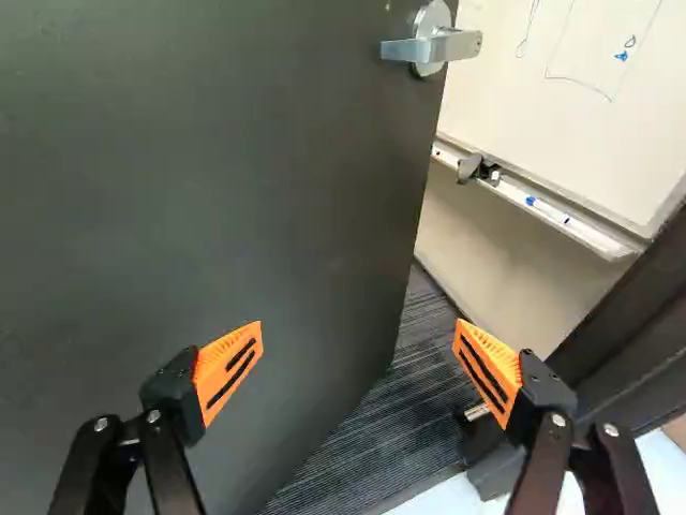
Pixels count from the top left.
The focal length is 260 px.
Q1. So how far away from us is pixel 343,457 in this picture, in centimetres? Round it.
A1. 81 cm

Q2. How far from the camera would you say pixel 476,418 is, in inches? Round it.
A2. 32 in

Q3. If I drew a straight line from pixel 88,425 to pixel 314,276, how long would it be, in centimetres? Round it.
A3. 35 cm

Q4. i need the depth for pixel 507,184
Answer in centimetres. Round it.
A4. 75 cm

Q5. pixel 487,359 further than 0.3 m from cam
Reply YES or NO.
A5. NO

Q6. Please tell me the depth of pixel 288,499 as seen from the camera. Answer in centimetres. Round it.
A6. 74 cm

